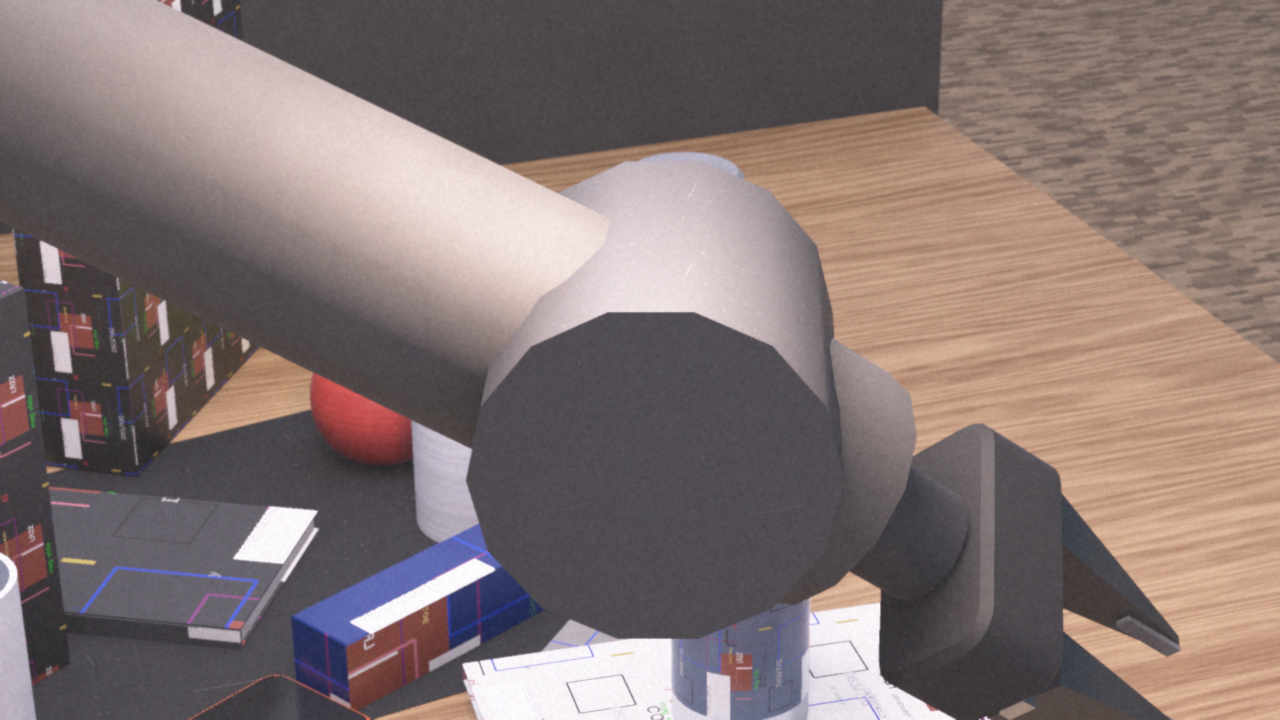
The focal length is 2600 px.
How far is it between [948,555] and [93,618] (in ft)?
1.930

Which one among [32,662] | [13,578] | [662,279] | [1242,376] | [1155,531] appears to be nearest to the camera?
[662,279]

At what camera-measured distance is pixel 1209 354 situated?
1.583 m

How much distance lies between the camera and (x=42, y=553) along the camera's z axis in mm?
1241

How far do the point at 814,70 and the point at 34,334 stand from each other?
722 mm

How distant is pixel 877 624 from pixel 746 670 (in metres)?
0.133

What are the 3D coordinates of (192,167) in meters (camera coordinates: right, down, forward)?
(-0.133, -0.057, 0.771)

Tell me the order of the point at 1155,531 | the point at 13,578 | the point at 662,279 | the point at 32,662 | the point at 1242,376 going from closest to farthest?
the point at 662,279
the point at 13,578
the point at 32,662
the point at 1155,531
the point at 1242,376

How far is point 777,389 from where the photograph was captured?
0.742 metres

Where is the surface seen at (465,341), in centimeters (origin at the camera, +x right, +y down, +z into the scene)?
(-5.2, -0.5, 77.2)

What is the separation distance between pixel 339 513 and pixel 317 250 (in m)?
0.654

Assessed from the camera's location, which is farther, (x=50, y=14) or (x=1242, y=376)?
(x=1242, y=376)

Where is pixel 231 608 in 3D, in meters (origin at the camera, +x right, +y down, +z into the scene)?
(-0.204, 0.124, 1.299)

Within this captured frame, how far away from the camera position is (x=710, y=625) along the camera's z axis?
777 millimetres

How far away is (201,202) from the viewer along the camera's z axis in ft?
2.536

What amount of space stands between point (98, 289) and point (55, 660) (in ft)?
0.760

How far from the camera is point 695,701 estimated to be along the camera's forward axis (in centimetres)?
116.1

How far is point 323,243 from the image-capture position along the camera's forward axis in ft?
2.529

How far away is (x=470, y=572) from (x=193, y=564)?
0.527ft

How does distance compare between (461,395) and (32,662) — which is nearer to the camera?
(461,395)

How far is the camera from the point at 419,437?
1366mm

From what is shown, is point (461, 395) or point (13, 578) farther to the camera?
point (13, 578)

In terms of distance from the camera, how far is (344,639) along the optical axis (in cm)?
121.9
